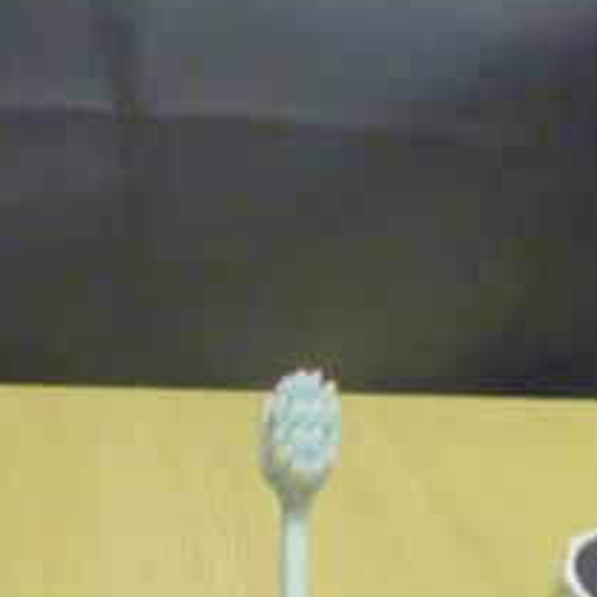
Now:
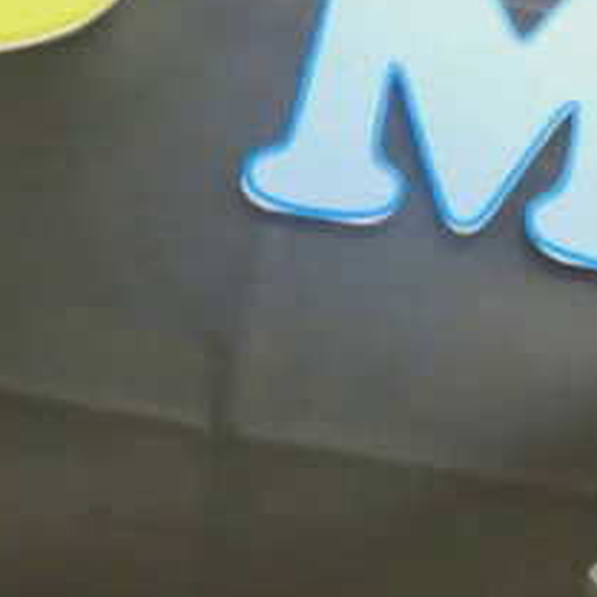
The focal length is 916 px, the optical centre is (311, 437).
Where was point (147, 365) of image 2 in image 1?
[44, 69]
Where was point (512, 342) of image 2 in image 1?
[419, 3]
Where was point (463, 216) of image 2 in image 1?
out of view
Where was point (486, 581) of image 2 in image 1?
[417, 235]
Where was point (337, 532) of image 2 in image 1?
[257, 216]
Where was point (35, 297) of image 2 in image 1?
out of view
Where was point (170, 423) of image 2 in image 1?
[74, 123]
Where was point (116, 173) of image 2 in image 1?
out of view
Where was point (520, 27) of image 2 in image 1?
out of view
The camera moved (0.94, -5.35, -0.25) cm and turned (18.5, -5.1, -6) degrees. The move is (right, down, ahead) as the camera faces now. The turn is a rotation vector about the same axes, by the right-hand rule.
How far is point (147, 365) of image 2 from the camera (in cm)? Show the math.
Same point in image 1: (44, 69)
Lens distortion: too large to triangulate
Depth ≈ 73.2 cm
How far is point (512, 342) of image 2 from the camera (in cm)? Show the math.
Same point in image 1: (419, 3)
Lens distortion: too large to triangulate
Depth ≈ 75.6 cm
